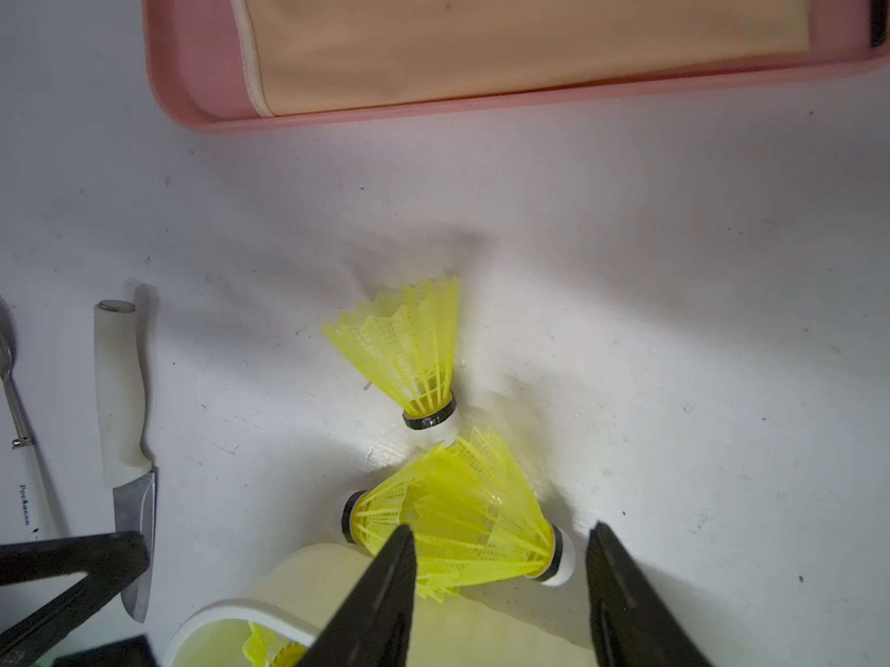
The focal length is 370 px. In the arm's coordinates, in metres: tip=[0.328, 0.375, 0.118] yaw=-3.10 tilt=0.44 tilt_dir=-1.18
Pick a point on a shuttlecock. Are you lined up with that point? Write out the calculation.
Shuttlecock: pixel (394, 337)
Going straight down, the gripper lands at: (527, 426)
Offset right in the picture ≈ -0.053 m
Offset up in the picture ≈ 0.045 m
Picture right, in the arm's axes = (cos(yaw), sin(yaw)) = (cos(-3.10), sin(-3.10)) = (-0.999, -0.042)
Picture up, in the arm's axes = (-sin(yaw), cos(yaw)) = (0.042, -0.999)
Move = offset right * picture right + offset up * picture up = -0.053 * (-0.999, -0.042) + 0.045 * (0.042, -0.999) = (0.055, -0.043) m
New position = tip + move = (0.328, 0.375) + (0.055, -0.043) = (0.383, 0.332) m
Distance to move = sqrt(0.055^2 + (-0.043)^2) = 0.070 m
Lined up (within 0.02 m)? 0.070 >= 0.02, so no
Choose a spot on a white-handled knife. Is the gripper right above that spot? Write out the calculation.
White-handled knife: pixel (119, 381)
Going straight down, the gripper lands at: (527, 426)
Offset right in the picture ≈ -0.244 m
Offset up in the picture ≈ 0.016 m
Picture right, in the arm's axes = (cos(yaw), sin(yaw)) = (cos(-3.10), sin(-3.10)) = (-0.999, -0.042)
Picture up, in the arm's axes = (-sin(yaw), cos(yaw)) = (0.042, -0.999)
Move = offset right * picture right + offset up * picture up = -0.244 * (-0.999, -0.042) + 0.016 * (0.042, -0.999) = (0.244, -0.006) m
New position = tip + move = (0.328, 0.375) + (0.244, -0.006) = (0.572, 0.369) m
Distance to move = sqrt(0.244^2 + (-0.006)^2) = 0.244 m
Lined up (within 0.02 m)? 0.244 >= 0.02, so no
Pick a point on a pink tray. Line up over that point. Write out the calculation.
Pink tray: pixel (190, 29)
Going straight down, the gripper lands at: (527, 426)
Offset right in the picture ≈ -0.188 m
Offset up in the picture ≈ 0.201 m
Picture right, in the arm's axes = (cos(yaw), sin(yaw)) = (cos(-3.10), sin(-3.10)) = (-0.999, -0.042)
Picture up, in the arm's axes = (-sin(yaw), cos(yaw)) = (0.042, -0.999)
Move = offset right * picture right + offset up * picture up = -0.188 * (-0.999, -0.042) + 0.201 * (0.042, -0.999) = (0.196, -0.193) m
New position = tip + move = (0.328, 0.375) + (0.196, -0.193) = (0.524, 0.182) m
Distance to move = sqrt(0.196^2 + (-0.193)^2) = 0.275 m
Lined up before moving (within 0.02 m)? 0.275 >= 0.02, so no
